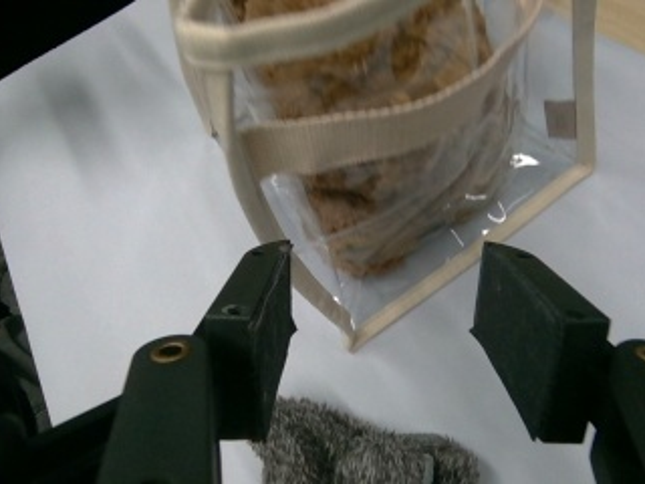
- So how far away from us is the spot at pixel x=3, y=269 in this picture?
- approximately 1.394 metres
- Checking: how far is the spot at pixel x=202, y=303 from my camera right now?
- approximately 0.317 metres
- Does the camera see the spot at pixel x=224, y=194 at a greater distance than the spot at pixel x=375, y=249? True or false?
- true
